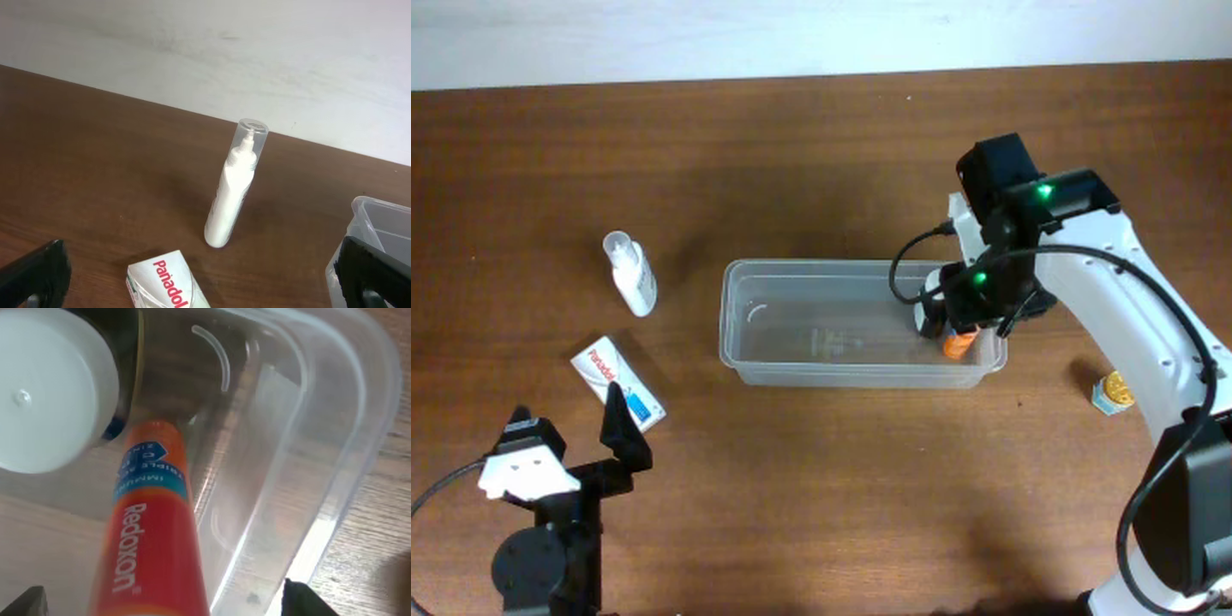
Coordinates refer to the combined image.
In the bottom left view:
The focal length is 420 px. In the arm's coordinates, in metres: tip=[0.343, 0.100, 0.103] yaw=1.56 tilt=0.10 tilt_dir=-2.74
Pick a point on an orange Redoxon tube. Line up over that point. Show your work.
Orange Redoxon tube: pixel (150, 535)
Spot straight below the gripper: (160, 454)
Offset right in the picture: about 0.000 m
Offset up in the picture: about 0.014 m, ignoring height (the point only appears below the landing spot because of the viewpoint)
Picture right, in the arm's axes = (cos(yaw), sin(yaw)) = (cos(1.56), sin(1.56)) = (0.011, 1.000)
Picture up, in the arm's axes = (-sin(yaw), cos(yaw)) = (-1.000, 0.011)
Move = offset right * picture right + offset up * picture up = 0.000 * (0.011, 1.000) + 0.014 * (-1.000, 0.011) = (-0.014, 0.000) m
New position = tip + move = (0.343, 0.100) + (-0.014, 0.000) = (0.329, 0.100) m
Distance to move = sqrt((-0.014)^2 + 0.000^2) = 0.014 m
Lined up before moving (within 0.02 m)? 0.014 < 0.02, so yes
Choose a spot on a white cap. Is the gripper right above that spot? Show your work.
White cap: pixel (31, 388)
Spot straight below the gripper: (160, 454)
Offset right in the picture: about -0.020 m
Offset up in the picture: about 0.052 m
Picture right, in the arm's axes = (cos(yaw), sin(yaw)) = (cos(1.56), sin(1.56)) = (0.011, 1.000)
Picture up, in the arm's axes = (-sin(yaw), cos(yaw)) = (-1.000, 0.011)
Move = offset right * picture right + offset up * picture up = -0.020 * (0.011, 1.000) + 0.052 * (-1.000, 0.011) = (-0.052, -0.019) m
New position = tip + move = (0.343, 0.100) + (-0.052, -0.019) = (0.291, 0.081) m
Distance to move = sqrt((-0.052)^2 + (-0.019)^2) = 0.055 m
Lined up (within 0.02 m)? 0.055 >= 0.02, so no
